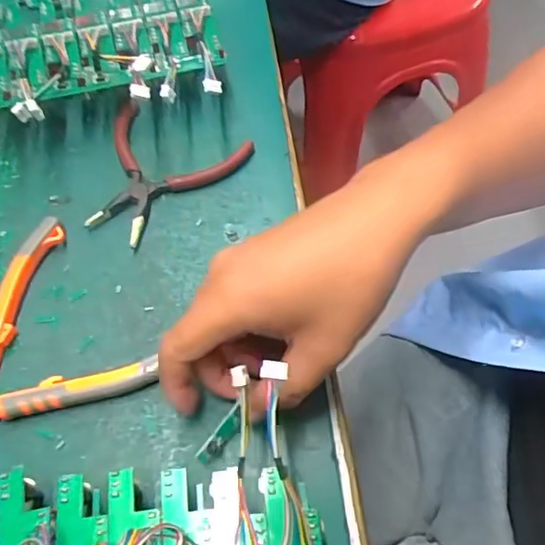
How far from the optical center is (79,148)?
0.41m

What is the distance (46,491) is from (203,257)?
165 mm

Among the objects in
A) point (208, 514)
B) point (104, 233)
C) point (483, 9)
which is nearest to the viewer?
point (208, 514)

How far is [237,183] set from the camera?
0.39 meters

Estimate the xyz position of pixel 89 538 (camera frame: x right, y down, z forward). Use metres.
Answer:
(-0.084, 0.122, 0.252)

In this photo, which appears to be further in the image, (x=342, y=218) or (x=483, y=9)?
(x=483, y=9)

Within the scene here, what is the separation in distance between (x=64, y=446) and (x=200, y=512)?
0.10 m

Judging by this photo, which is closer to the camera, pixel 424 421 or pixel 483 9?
pixel 424 421

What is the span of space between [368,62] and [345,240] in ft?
2.21

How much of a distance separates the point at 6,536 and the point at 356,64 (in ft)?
2.59

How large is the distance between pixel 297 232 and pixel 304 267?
0.03m

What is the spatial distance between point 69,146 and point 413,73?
0.65 m

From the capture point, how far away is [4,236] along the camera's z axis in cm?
37.9

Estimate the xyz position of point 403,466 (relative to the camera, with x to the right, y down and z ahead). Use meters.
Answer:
(0.097, 0.145, 0.408)

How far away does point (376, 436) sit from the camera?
0.41 m

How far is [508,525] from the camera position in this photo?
34.9 cm

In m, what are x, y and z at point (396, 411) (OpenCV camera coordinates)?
(0.094, 0.105, 0.415)

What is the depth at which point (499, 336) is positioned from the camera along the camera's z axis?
35.1 centimetres

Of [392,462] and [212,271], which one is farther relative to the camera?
[392,462]

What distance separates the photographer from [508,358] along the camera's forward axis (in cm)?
32.8

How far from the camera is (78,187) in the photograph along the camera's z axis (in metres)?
0.39

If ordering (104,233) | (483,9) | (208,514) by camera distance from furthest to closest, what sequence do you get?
(483,9)
(104,233)
(208,514)

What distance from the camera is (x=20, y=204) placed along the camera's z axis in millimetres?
390
